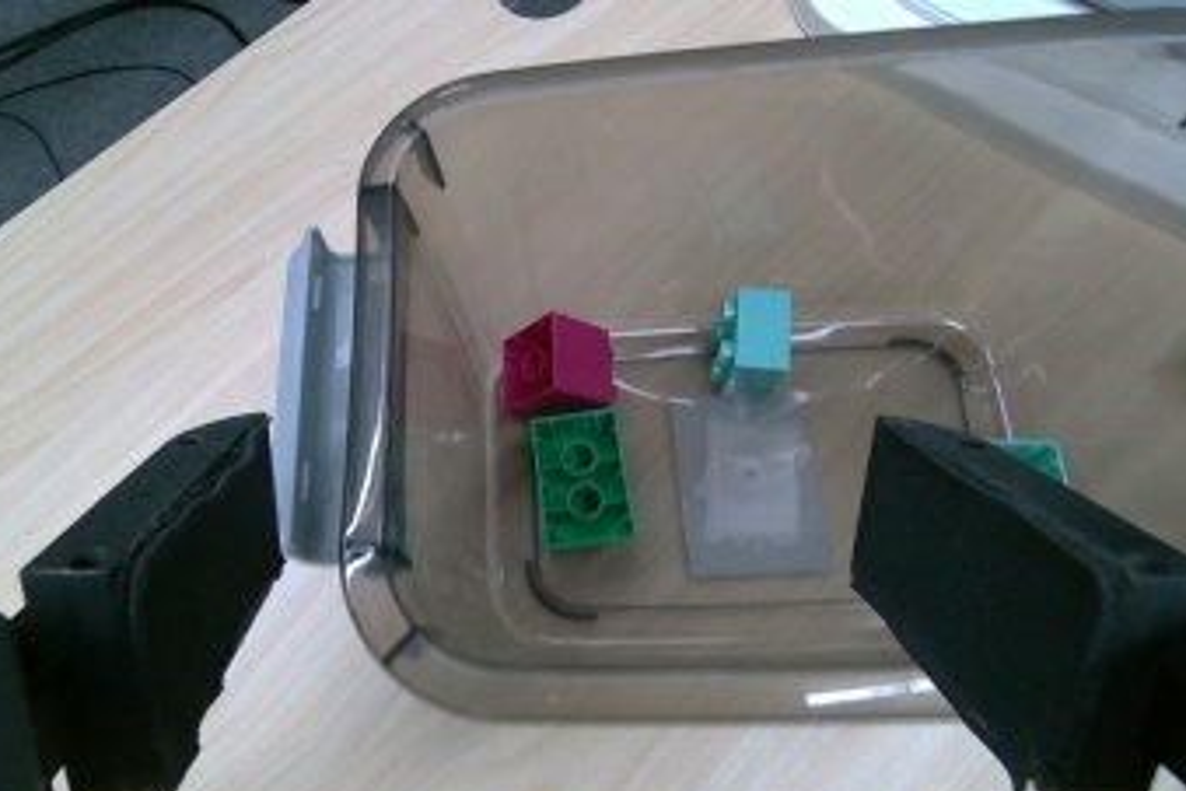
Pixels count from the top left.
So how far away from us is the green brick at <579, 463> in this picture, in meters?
About 0.279 m.
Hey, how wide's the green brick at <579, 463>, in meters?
About 0.034 m.
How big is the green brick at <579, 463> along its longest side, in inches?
About 1.9 in.
